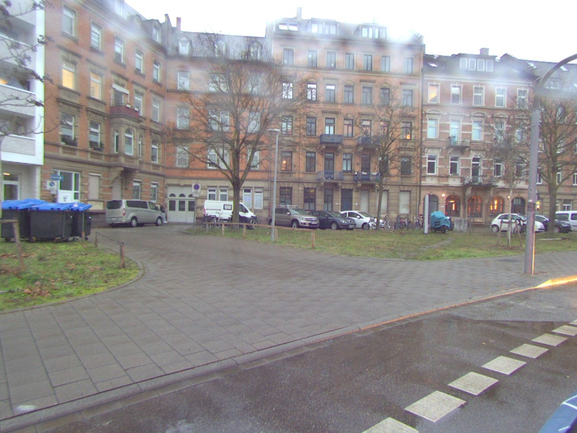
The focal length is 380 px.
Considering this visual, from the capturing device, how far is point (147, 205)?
92.6 ft

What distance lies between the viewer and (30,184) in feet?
78.8

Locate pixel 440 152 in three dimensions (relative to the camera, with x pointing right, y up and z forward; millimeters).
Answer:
(16144, 6551, 40822)

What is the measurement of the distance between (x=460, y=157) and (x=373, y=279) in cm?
3780

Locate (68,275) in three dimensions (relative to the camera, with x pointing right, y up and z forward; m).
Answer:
(-4.37, -1.13, 7.31)

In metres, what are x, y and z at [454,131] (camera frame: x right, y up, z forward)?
(17.89, 8.83, 41.48)

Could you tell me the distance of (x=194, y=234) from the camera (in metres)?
19.8

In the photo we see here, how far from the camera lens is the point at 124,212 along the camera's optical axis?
26.0m

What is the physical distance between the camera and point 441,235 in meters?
22.3

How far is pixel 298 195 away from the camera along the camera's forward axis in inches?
1514

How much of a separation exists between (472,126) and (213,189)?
28.3 metres

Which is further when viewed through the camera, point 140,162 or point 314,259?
point 140,162

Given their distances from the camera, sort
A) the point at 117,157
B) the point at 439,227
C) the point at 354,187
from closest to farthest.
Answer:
the point at 439,227
the point at 117,157
the point at 354,187

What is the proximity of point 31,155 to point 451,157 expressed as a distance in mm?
38117

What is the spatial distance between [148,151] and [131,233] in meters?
16.9

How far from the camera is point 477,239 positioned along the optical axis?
20302 millimetres

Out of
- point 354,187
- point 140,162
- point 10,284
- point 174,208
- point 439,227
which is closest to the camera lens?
point 10,284

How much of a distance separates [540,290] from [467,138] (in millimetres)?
36839

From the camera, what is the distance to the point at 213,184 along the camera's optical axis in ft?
122

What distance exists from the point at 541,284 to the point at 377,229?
49.0 ft

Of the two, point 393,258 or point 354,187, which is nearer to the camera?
point 393,258

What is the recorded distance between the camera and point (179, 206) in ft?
121

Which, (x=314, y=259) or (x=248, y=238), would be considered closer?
(x=314, y=259)
